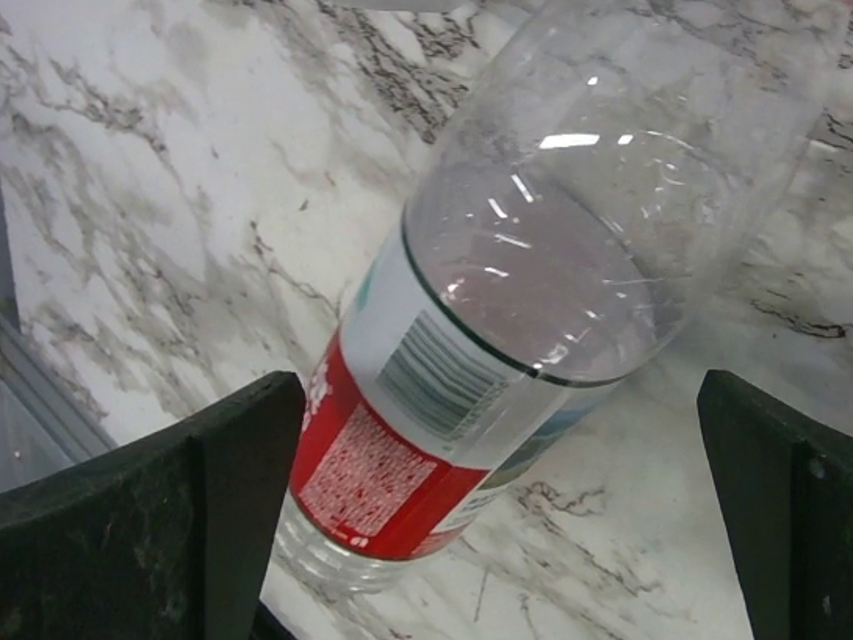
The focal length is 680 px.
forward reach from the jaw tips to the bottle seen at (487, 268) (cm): 0.5
